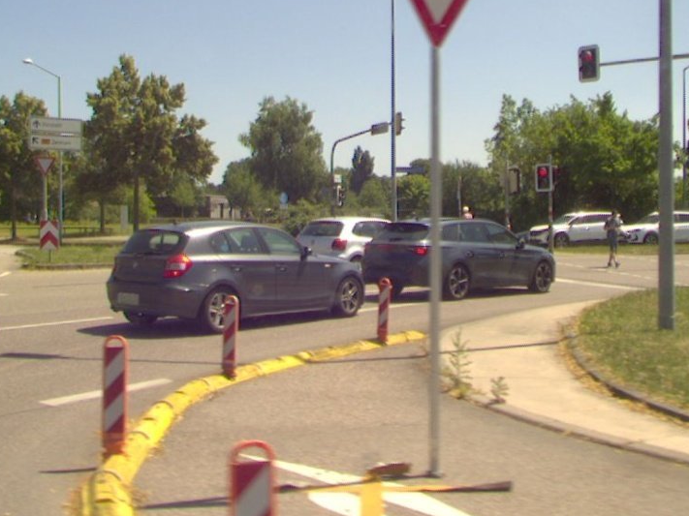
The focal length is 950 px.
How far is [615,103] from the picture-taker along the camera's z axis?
170 ft

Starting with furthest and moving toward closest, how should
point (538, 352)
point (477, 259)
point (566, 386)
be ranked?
1. point (477, 259)
2. point (538, 352)
3. point (566, 386)

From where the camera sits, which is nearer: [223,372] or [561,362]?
[223,372]

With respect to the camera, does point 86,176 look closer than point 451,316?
No

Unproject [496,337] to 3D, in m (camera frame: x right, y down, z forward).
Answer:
(1.86, 0.94, 11.91)

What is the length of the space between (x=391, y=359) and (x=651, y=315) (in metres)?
5.15

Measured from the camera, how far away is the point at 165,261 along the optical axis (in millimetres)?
11926

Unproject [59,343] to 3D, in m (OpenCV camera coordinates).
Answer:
(-3.37, 0.96, 11.16)

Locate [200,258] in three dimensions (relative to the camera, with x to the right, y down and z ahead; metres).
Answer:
(-1.85, 0.01, 12.09)

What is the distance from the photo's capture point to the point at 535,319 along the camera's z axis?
1384 cm

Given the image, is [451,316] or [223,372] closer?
[223,372]

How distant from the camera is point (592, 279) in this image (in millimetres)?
24472

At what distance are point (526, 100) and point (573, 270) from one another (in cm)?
2886

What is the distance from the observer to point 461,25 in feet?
18.9

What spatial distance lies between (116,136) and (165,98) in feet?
11.2

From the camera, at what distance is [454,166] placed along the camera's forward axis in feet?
186

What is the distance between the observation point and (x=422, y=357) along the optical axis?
10615mm

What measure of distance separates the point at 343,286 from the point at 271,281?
162 cm

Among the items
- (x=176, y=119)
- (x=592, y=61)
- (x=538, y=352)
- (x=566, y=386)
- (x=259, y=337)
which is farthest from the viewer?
(x=176, y=119)

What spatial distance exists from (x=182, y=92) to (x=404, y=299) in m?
38.6

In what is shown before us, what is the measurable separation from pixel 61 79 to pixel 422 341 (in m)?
48.4

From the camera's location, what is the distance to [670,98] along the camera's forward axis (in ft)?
39.1

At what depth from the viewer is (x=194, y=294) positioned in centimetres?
1190
